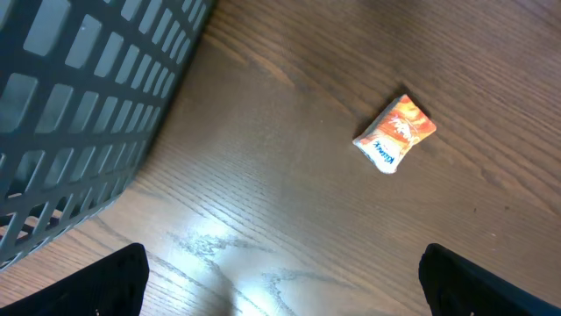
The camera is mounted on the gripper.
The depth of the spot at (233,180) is 34 centimeters.
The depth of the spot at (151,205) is 34 centimeters.
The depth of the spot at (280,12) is 33 centimeters.
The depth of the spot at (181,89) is 33 centimeters.
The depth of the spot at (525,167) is 34 centimeters.
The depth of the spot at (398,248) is 34 centimeters.
